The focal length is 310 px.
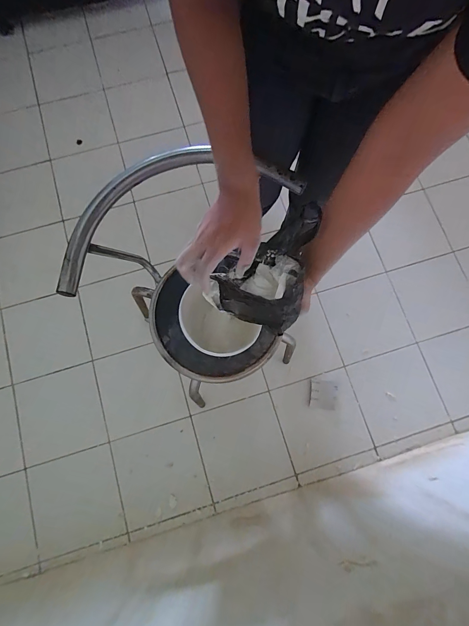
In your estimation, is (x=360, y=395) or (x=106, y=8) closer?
(x=360, y=395)

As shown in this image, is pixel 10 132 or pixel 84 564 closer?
pixel 84 564

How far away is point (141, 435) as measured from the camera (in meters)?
1.163

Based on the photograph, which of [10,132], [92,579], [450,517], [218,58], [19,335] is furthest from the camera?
[10,132]

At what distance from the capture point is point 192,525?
1080mm

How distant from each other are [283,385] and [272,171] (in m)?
0.842

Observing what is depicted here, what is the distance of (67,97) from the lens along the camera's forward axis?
1.610 metres

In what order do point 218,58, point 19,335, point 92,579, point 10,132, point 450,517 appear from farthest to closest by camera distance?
point 10,132, point 19,335, point 92,579, point 450,517, point 218,58

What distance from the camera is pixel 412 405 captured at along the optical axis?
48.24 inches

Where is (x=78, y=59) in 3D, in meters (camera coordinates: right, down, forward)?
(-0.821, -1.332, 1.640)

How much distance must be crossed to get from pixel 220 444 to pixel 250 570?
0.454 m

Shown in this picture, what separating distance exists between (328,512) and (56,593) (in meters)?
0.903

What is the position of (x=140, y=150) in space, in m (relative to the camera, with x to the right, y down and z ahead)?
(-0.461, -0.798, 1.535)

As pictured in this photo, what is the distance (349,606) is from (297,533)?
0.299 meters

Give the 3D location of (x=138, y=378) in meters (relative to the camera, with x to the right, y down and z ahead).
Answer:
(-0.372, 0.252, 1.207)

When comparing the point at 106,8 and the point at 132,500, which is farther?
the point at 106,8

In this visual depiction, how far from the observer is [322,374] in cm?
121.3

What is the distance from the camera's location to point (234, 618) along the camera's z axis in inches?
23.59

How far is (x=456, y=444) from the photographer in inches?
44.27

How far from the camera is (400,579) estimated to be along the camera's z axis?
57.9cm

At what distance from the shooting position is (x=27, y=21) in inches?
66.34

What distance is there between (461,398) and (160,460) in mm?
1195

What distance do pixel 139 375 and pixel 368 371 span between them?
0.899 m
